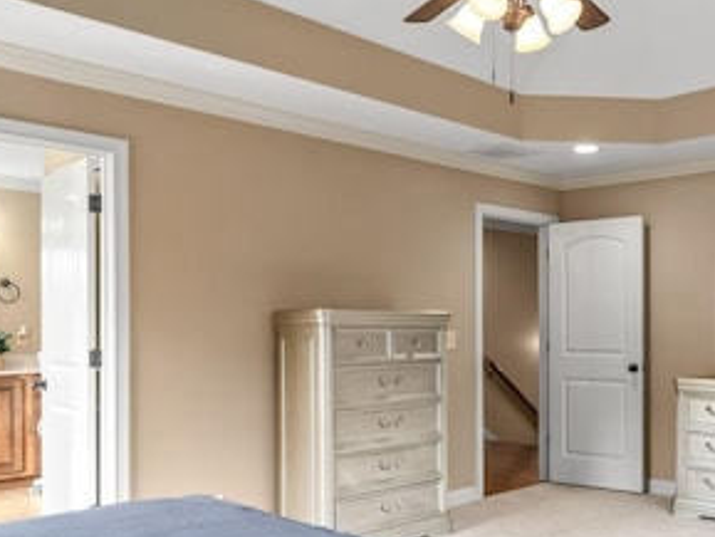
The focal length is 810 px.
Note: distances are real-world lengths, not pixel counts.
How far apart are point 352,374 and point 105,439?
4.05ft

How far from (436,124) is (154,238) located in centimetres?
175

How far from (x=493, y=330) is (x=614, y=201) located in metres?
2.91

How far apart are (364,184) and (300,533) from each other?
3.38 meters

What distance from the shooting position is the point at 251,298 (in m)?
4.71

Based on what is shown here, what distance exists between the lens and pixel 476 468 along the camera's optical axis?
5765 millimetres

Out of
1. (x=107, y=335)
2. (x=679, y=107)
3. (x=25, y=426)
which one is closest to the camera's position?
(x=107, y=335)

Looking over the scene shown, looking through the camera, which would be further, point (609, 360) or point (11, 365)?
point (11, 365)

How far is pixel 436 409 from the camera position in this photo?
16.0 feet

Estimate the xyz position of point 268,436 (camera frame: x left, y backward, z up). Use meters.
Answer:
(0.48, -4.72, -0.96)

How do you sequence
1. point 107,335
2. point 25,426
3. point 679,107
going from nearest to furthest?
point 107,335, point 679,107, point 25,426

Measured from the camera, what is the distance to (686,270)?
18.7ft

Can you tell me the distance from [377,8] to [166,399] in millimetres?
2273

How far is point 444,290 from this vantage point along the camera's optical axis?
223 inches

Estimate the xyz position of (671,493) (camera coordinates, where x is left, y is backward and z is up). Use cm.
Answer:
(-232, -562, -167)

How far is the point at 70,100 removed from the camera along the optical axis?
419 centimetres

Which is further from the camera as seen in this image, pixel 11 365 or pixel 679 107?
pixel 11 365

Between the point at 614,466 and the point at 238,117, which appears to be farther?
the point at 614,466

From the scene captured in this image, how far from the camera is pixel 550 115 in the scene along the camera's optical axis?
5277 millimetres

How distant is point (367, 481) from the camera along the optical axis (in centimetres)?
450

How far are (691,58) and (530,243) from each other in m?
4.36

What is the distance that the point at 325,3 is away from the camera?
13.9 ft

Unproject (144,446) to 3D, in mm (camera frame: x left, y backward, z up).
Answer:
(1021, -4268, -895)
